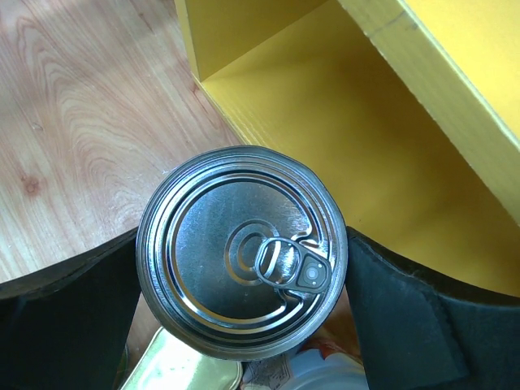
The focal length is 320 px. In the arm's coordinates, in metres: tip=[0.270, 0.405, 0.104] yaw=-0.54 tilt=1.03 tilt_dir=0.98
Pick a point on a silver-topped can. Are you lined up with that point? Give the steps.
Silver-topped can: at (242, 252)
Where the gripper would land, going straight down: (244, 234)
Gap right in the image ≈ -0.003 m
Gap up in the image ≈ -0.007 m
Image right, in the arm's axes = (cos(yaw), sin(yaw)) = (cos(-0.54), sin(-0.54)) = (0.858, -0.514)
Image up, in the arm's axes = (-sin(yaw), cos(yaw)) = (0.514, 0.858)
Move = gap right × image right + gap up × image up = -0.003 × (0.858, -0.514) + (-0.007) × (0.514, 0.858) = (-0.006, -0.004) m
New position = tip + move = (0.270, 0.405) + (-0.006, -0.004) = (0.264, 0.401) m
Distance to move = √((-0.006)² + (-0.004)²) = 0.007 m
Lined up (within 0.02 m)? 0.007 < 0.02, so yes
